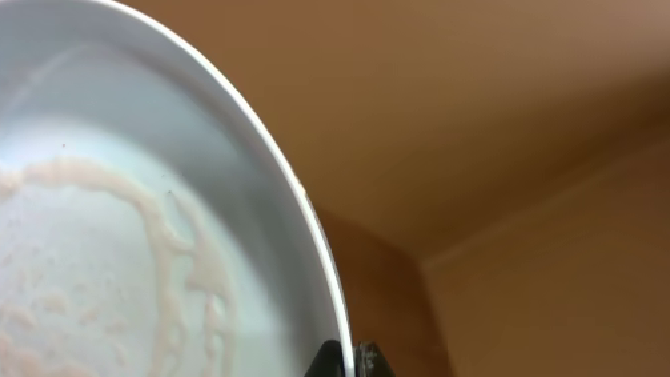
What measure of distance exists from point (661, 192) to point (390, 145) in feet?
1.414

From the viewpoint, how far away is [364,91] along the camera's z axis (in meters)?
0.556

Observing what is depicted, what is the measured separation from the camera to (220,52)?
48.3 centimetres

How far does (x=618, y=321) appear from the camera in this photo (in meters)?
0.618

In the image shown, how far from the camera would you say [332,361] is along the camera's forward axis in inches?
3.09

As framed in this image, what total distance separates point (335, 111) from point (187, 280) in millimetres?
481

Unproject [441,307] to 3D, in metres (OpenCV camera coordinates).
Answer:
(0.201, 0.223, 0.801)

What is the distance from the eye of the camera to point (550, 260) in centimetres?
71.5

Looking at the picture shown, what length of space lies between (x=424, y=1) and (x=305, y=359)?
1.493 feet

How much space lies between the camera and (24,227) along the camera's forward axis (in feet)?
0.420

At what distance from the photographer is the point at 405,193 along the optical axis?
73.6 centimetres

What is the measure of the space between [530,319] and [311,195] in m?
0.416

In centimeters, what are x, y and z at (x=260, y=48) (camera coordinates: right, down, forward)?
(-8.2, -15.5, 48.7)

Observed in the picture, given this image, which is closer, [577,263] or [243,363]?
[243,363]

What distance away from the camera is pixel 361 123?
59.7cm

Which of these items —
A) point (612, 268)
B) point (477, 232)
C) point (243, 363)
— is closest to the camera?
point (243, 363)

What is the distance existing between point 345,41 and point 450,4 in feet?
0.404

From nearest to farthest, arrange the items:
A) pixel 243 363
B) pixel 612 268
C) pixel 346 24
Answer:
pixel 243 363 → pixel 346 24 → pixel 612 268

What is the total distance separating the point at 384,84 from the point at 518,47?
17.4cm

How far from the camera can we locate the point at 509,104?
610 millimetres

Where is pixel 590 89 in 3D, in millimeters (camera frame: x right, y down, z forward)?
(367, -142, 608)

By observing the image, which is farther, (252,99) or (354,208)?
(354,208)

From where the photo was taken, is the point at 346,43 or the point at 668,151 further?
the point at 668,151
